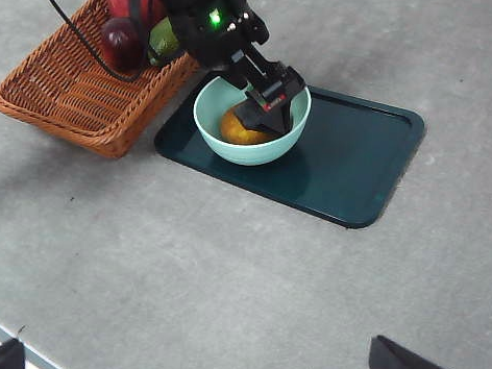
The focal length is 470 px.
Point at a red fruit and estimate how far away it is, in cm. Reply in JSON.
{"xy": [122, 47], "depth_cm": 58.8}
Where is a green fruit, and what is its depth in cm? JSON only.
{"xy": [164, 42], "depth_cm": 57.5}
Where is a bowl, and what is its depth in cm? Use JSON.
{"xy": [220, 95], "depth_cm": 51.8}
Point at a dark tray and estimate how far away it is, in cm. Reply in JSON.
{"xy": [340, 173], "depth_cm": 49.1}
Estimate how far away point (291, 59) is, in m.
0.605
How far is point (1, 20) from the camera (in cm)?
76.5
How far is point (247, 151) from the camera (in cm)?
46.6
